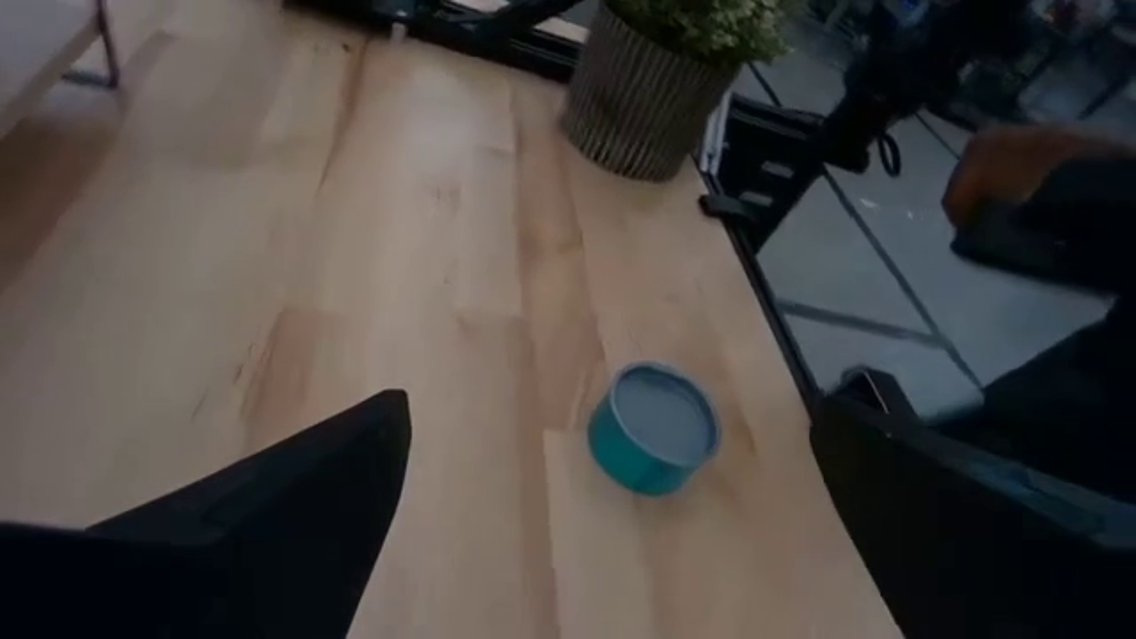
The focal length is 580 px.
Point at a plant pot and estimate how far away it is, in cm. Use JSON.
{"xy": [645, 94], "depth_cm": 45.9}
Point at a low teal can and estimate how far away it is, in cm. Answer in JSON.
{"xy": [652, 428], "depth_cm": 29.4}
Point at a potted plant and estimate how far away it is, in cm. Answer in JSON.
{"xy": [668, 50], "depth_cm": 43.3}
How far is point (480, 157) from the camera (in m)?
0.450
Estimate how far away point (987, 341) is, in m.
2.200
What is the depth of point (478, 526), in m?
0.255
